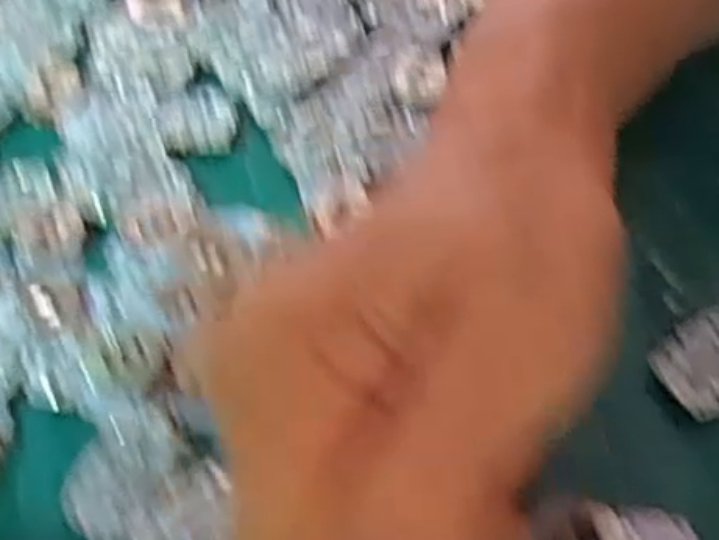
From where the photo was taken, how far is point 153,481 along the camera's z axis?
0.759 feet

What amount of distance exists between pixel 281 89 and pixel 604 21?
0.107 meters

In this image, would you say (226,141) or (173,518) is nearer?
(173,518)

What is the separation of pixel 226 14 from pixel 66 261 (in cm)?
9.9

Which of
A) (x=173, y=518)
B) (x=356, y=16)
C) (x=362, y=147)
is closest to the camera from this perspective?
(x=173, y=518)

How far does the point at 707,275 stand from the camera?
33.8 cm

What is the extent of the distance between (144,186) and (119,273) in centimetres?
2.9

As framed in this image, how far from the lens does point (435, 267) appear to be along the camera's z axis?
0.543ft

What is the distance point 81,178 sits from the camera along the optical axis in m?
0.280

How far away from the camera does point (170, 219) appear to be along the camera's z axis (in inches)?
10.72

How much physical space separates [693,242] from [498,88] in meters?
0.155

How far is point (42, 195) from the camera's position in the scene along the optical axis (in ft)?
0.910

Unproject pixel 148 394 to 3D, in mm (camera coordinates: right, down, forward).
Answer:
(-51, 30, 239)

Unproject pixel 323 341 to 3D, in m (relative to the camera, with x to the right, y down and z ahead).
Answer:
(-0.006, 0.012, 0.160)

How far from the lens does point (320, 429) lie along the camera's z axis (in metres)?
0.157

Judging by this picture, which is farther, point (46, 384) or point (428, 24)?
point (428, 24)

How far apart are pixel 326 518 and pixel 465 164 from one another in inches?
2.94

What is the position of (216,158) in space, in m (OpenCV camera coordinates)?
(-0.042, -0.033, 0.289)

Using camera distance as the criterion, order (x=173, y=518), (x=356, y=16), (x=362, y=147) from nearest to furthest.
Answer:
1. (x=173, y=518)
2. (x=362, y=147)
3. (x=356, y=16)

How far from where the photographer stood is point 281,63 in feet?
0.971

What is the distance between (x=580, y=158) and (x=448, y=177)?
2.7 centimetres

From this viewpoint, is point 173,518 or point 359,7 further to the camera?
point 359,7

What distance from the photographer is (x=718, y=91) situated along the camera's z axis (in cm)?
31.0
